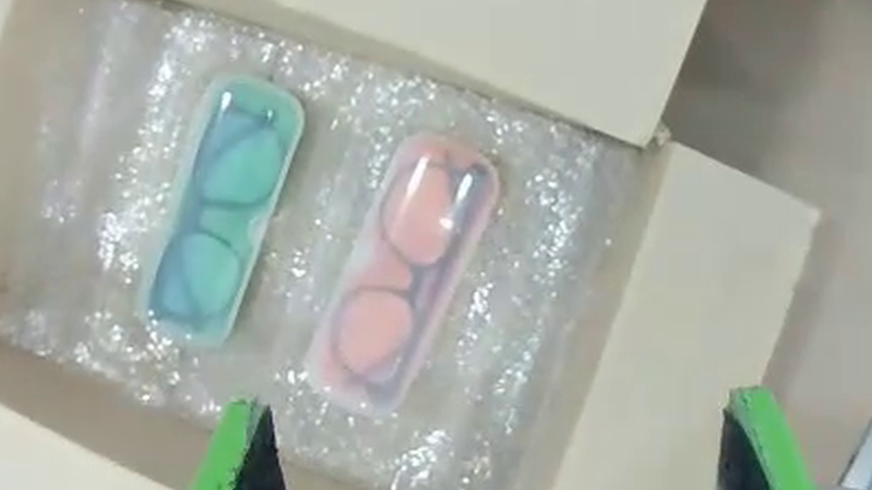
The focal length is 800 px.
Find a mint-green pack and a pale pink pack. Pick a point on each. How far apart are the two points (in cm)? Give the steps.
Mint-green pack: pixel (222, 207), depth ≈ 46.1 cm
Pale pink pack: pixel (405, 264), depth ≈ 45.8 cm
Offset across the image ≈ 11.6 cm
Depth offset = 46.1 - 45.8 = 0.3 cm
Distance = sqrt(offset across the image^2 + depth offset^2) = sqrt(11.6^2 + 0.3^2) = 11.6 cm
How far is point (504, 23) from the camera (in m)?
0.393
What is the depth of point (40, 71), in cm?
42.9
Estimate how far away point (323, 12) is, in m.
0.403
